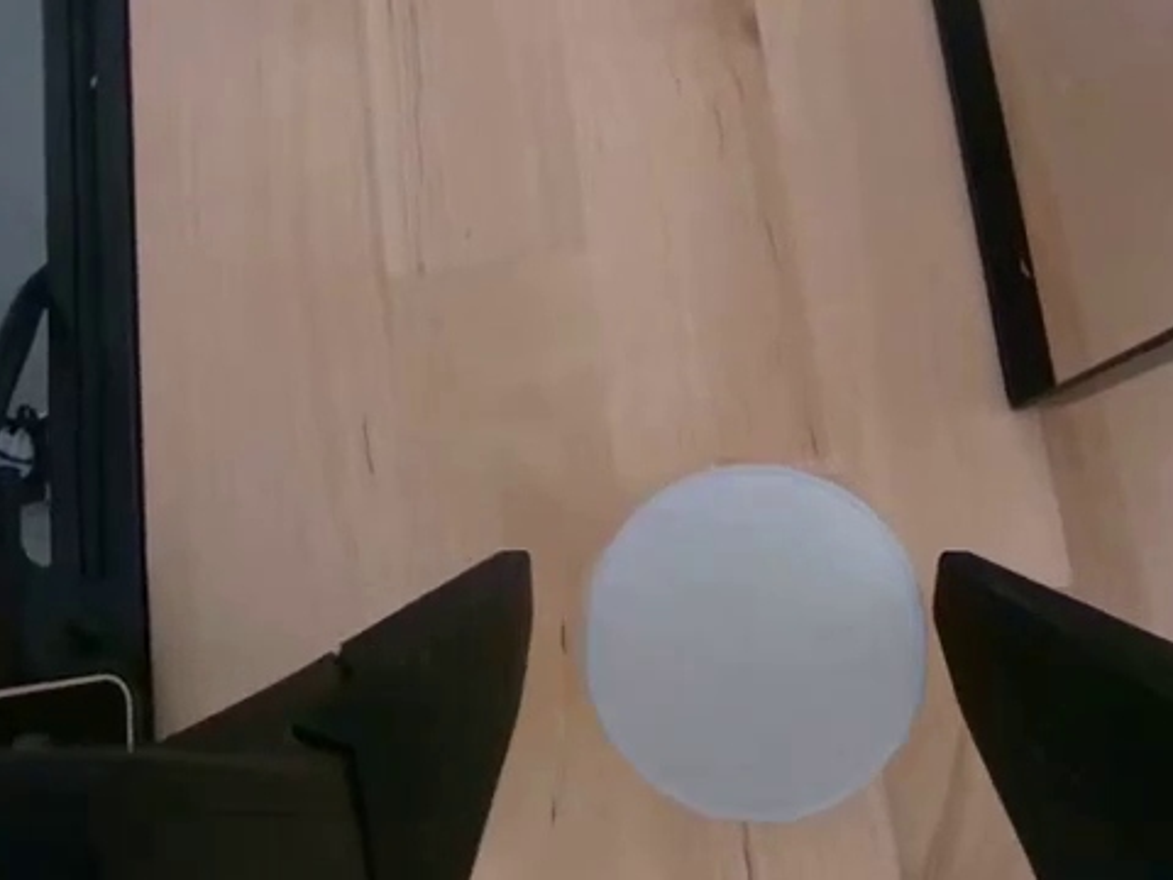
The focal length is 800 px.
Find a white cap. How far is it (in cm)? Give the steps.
Location: (749, 641)
Edge pixels: (757, 465), (757, 820)
Apparent span = 820 - 465 = 355 px
Actual span ≈ 4.3 cm
Depth = focal length · actual span / apparent span = 800 · 4.3 / 355 = 9.7 cm
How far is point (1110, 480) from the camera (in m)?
0.167
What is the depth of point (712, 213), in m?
0.178
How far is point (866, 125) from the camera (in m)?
0.181
